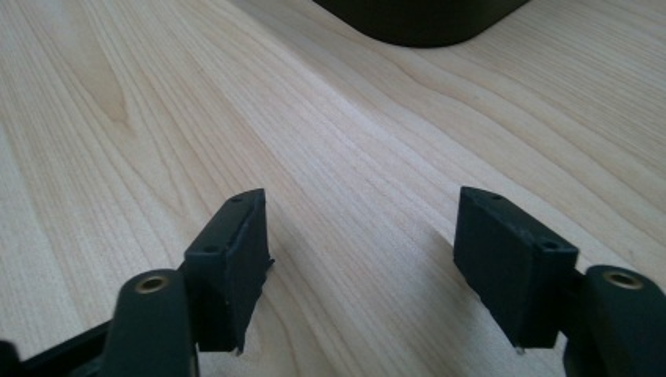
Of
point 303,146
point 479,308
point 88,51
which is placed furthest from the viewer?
point 88,51

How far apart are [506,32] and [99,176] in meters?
0.188

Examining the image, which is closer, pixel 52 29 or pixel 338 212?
pixel 338 212

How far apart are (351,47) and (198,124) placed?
0.253 feet

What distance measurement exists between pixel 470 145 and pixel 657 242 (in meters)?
0.065

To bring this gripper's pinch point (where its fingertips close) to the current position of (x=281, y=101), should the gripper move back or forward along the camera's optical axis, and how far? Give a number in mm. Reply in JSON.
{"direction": "forward", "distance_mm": 29}

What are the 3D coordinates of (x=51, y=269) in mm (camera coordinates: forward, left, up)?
(107, 89, -26)

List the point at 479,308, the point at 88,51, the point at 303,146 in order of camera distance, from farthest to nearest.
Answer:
1. the point at 88,51
2. the point at 303,146
3. the point at 479,308

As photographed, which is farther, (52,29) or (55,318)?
(52,29)

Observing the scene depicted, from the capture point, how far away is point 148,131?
0.134 meters

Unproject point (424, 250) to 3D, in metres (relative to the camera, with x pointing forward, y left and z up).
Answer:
(0.108, -0.029, -0.020)

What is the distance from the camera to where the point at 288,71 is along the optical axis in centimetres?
15.1

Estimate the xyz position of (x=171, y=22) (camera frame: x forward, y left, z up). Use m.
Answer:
(0.170, 0.081, 0.083)

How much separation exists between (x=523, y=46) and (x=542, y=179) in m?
0.075

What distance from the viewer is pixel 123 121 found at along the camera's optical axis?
0.137 m

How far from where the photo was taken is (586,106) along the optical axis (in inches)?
5.47

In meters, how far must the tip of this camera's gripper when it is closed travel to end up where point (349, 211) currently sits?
0.005

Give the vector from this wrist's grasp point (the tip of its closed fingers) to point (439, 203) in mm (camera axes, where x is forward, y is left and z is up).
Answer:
(4, -28, 1)

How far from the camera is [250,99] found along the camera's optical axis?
14.3cm

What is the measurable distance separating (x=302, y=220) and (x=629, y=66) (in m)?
0.160

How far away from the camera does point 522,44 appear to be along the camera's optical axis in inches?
6.25

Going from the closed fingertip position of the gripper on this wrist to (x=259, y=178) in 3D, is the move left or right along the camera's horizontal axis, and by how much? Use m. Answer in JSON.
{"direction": "left", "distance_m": 0.035}

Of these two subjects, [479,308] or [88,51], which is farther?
[88,51]

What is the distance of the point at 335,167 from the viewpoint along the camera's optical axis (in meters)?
0.125

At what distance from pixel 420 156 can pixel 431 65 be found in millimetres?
51

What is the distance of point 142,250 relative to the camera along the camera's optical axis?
4.32 inches

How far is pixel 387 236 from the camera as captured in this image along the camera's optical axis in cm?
11.1
